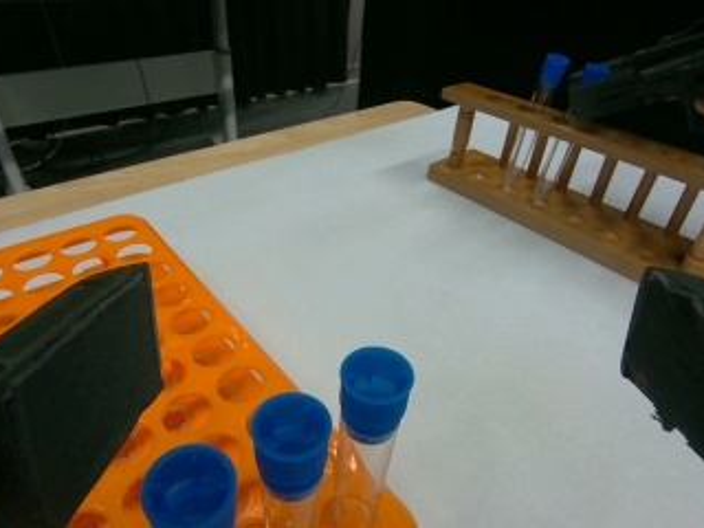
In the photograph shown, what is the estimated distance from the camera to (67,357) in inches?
2.45

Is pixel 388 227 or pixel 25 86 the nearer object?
pixel 388 227

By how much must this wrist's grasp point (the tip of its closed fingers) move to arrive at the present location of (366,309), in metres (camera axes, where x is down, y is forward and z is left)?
(0.021, 0.188, -0.001)

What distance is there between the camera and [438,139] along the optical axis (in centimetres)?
53.5

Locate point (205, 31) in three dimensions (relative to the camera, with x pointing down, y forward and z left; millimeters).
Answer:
(-1013, 2069, 639)

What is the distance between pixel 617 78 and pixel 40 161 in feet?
6.435

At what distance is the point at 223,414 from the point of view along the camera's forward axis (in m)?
0.176

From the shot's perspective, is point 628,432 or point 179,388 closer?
point 179,388

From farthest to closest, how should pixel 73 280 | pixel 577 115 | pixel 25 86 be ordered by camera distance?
1. pixel 25 86
2. pixel 577 115
3. pixel 73 280

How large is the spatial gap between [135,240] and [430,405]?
0.183m

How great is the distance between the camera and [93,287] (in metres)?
0.075

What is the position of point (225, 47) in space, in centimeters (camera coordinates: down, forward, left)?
(-76.7, 167.9, 44.8)

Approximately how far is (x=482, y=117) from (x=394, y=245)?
32.4 cm

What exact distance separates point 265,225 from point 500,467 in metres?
0.239

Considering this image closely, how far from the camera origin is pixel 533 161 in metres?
0.430

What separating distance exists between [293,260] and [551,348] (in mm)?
176

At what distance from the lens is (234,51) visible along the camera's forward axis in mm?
2211

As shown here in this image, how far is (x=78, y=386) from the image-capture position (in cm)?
6.5

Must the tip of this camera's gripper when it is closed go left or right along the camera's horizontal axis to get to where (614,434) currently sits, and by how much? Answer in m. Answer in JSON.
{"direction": "right", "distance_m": 0.123}

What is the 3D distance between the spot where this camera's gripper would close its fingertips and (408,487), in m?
0.133

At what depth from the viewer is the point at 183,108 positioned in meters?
2.182

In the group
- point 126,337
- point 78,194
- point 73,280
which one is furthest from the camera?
point 78,194

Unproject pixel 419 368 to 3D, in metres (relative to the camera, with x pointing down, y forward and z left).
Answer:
(0.058, 0.266, -0.037)

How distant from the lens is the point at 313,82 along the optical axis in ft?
8.517

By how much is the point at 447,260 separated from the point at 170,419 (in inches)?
8.99

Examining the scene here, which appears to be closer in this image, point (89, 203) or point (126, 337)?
point (126, 337)

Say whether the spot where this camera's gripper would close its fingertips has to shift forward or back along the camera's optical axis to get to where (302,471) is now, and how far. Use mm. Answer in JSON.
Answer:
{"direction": "back", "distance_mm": 21}
